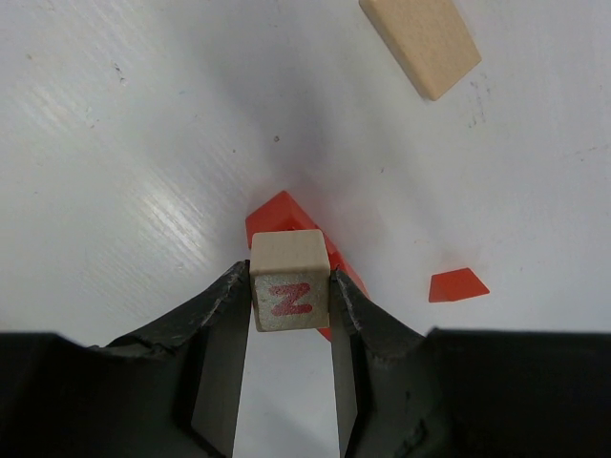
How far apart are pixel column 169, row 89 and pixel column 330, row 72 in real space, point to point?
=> About 77 millimetres apart.
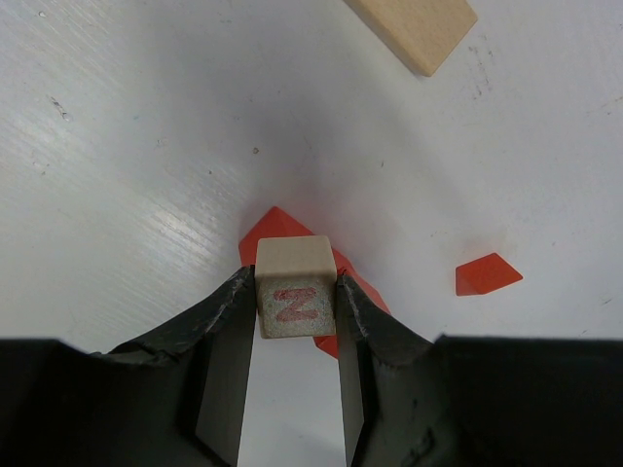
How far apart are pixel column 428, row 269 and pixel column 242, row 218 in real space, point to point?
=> About 125 millimetres apart.
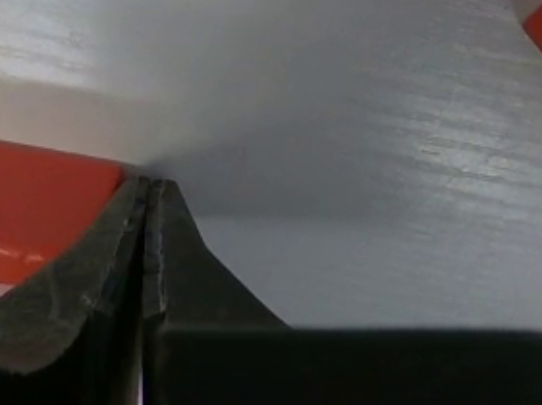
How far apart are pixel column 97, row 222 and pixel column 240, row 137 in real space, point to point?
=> About 39 millimetres apart.
